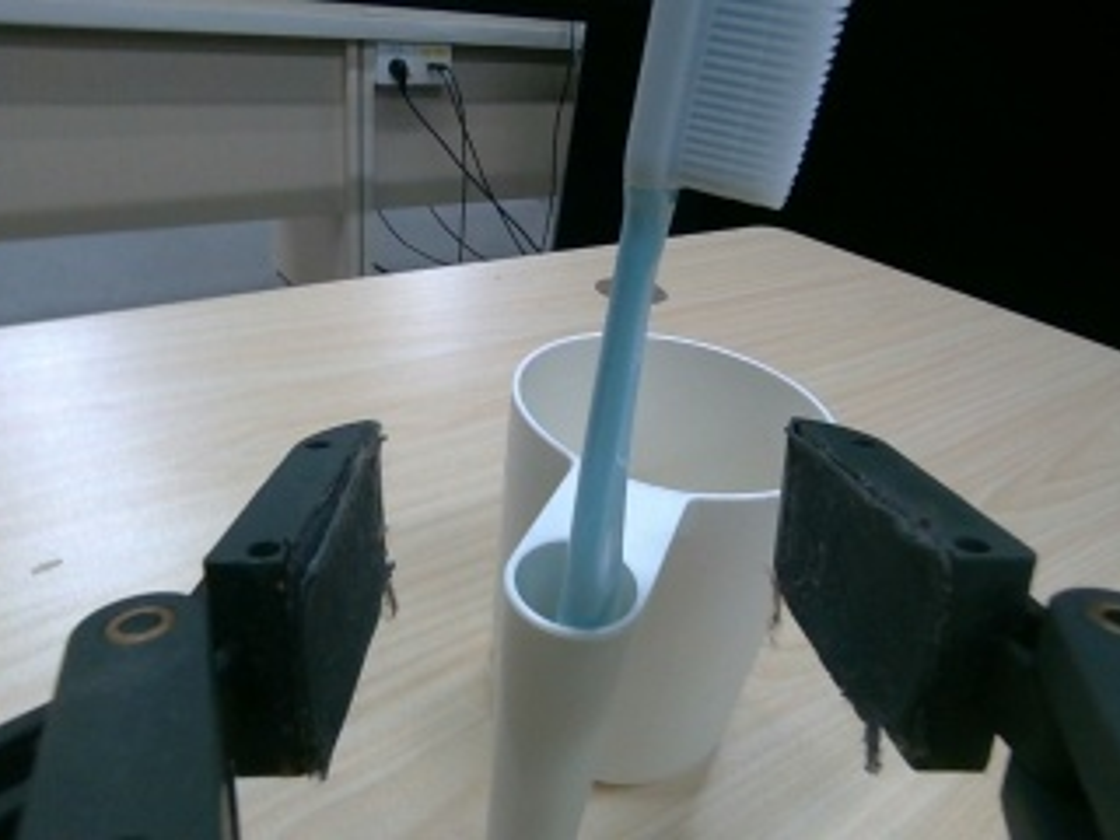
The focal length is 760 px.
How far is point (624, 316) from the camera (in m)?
0.09
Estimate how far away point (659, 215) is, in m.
0.08
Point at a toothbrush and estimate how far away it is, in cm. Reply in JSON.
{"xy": [740, 54], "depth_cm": 7.0}
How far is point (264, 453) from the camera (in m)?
0.31
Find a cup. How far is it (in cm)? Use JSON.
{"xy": [656, 715], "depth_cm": 18.1}
